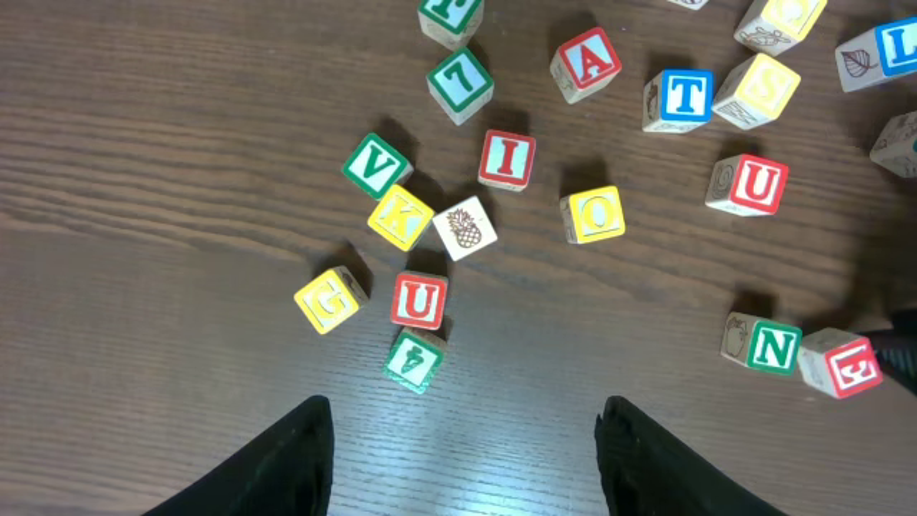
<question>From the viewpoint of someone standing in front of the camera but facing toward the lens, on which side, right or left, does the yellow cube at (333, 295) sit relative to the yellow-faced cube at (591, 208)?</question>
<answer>right</answer>
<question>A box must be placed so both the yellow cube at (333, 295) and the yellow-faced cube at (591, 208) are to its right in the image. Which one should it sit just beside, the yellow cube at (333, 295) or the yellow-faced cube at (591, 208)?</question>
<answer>the yellow cube</answer>
